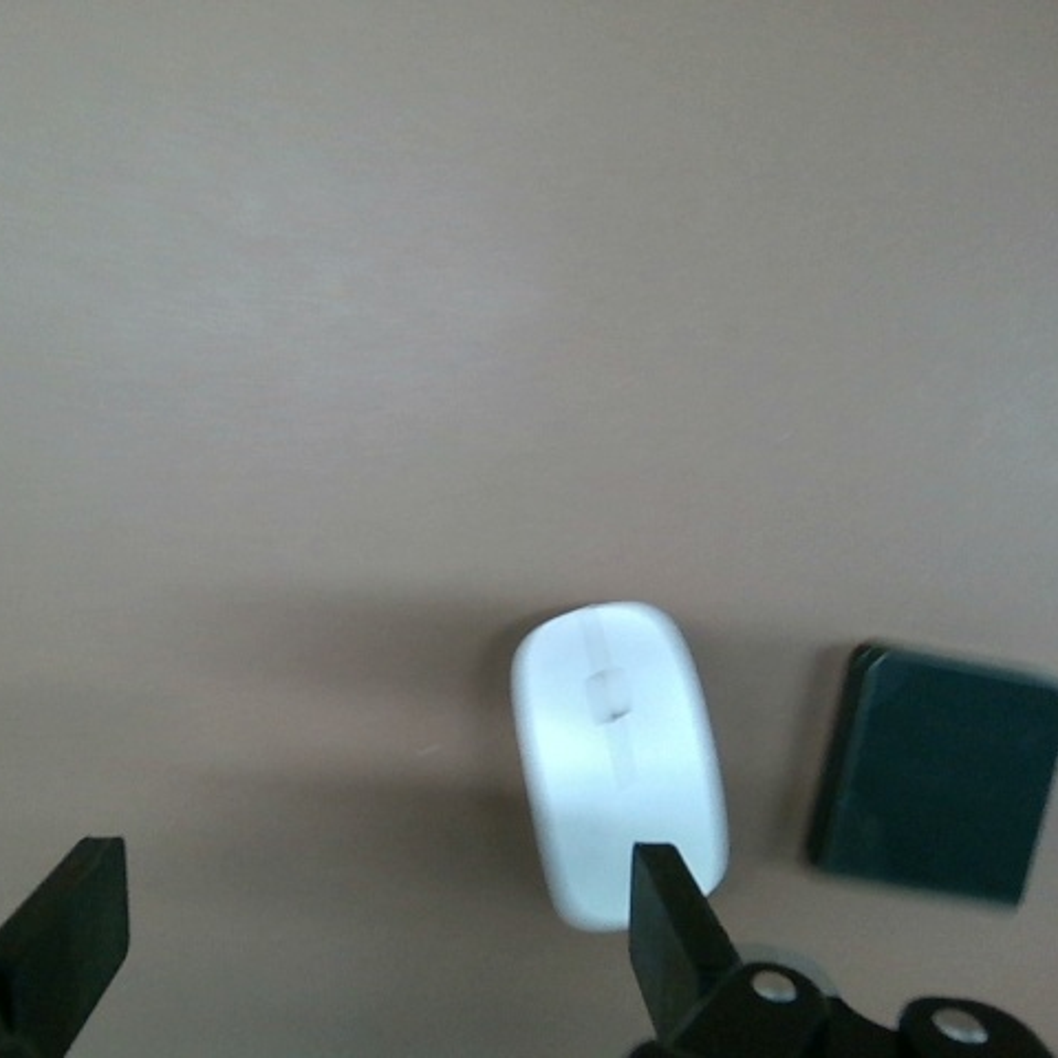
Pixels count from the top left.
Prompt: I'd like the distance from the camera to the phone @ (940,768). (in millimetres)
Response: The phone @ (940,768) sits about 291 mm away.

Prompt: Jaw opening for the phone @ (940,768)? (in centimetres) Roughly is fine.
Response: 8 cm

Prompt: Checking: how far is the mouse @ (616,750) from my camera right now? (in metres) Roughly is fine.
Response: Somewhere near 0.28 m.

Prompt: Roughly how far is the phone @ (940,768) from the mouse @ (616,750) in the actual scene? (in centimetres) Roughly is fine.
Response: Around 12 cm, point to point.

